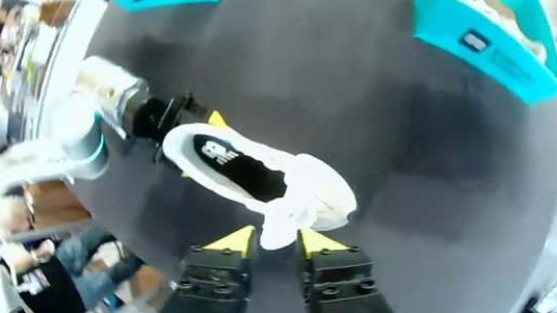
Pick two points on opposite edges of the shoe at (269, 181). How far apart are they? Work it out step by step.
Actual size ≈ 21.9 cm
Edge pixels: (207, 124), (322, 230)
Apparent size = sqrt((322 - 207)^2 + (230 - 124)^2) = 156 px
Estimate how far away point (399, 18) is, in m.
0.317
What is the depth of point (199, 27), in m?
0.405
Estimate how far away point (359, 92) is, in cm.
33.4
